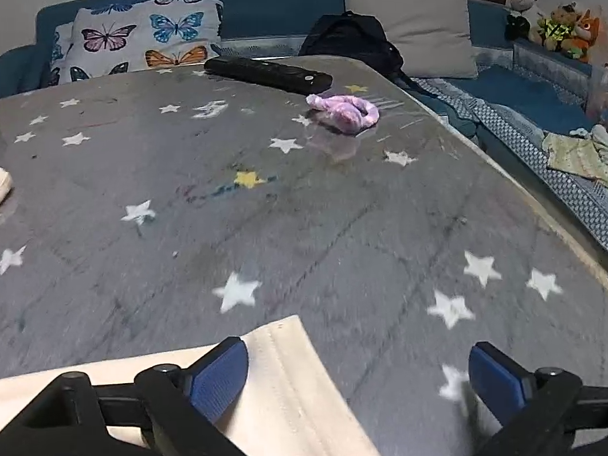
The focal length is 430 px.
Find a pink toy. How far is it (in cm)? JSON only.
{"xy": [350, 115], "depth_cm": 34.1}
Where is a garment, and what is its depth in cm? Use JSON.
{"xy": [576, 156], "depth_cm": 116.8}
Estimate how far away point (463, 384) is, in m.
0.165
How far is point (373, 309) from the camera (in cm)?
19.5
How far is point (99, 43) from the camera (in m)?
1.166
